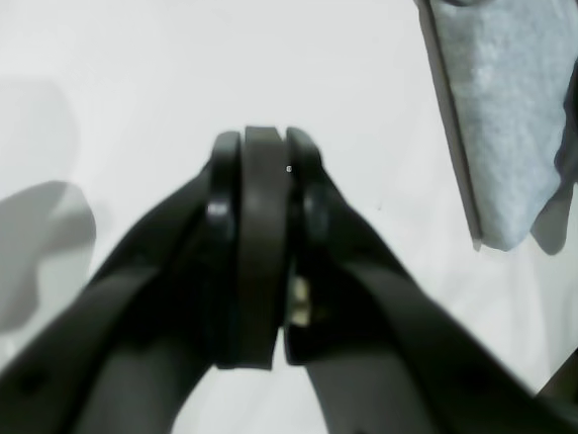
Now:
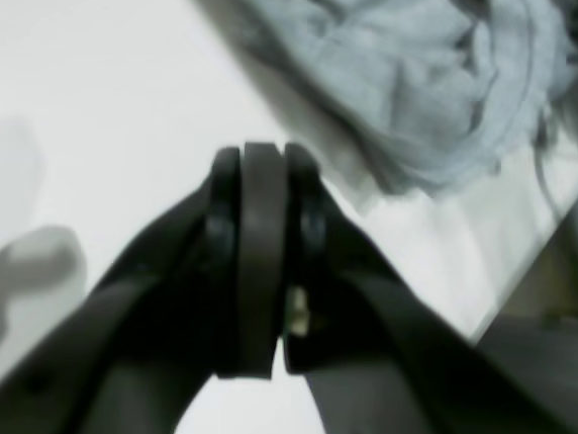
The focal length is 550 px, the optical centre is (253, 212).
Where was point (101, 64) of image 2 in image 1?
[273, 57]
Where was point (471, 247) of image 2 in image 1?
[538, 311]
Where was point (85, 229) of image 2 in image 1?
hidden
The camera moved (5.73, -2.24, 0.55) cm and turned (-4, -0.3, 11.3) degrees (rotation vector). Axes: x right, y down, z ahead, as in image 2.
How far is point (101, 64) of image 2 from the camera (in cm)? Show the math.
Match in image 1: (273, 57)
Lens distortion: small
Without the rotation = (273, 57) rotated by (4, 0.3, -11.3) degrees = (241, 14)
Disparity in x = 241 - 101 = 140 px
Pixels from centre = 241 - 253 = -12 px
Depth = (focal length * move right - pixels from centre * move ahead) / disparity = (550 * 5.73 - (-12) * 0.55) / 140 = (3151.5 - (-6.6)) / 140 = 3158.1 / 140 = 22.6 cm
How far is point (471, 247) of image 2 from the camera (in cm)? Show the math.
Match in image 1: (538, 311)
Lens distortion: small
Without the rotation = (538, 311) rotated by (4, 0.3, -11.3) degrees = (550, 215)
Disparity in x = 550 - 471 = 79 px
Pixels from centre = 550 - 253 = 297 px
Depth = (focal length * move right - pixels from centre * move ahead) / disparity = (550 * 5.73 - 297 * 0.55) / 79 = (3151.5 - 163.35) / 79 = 2988.15 / 79 = 37.8 cm
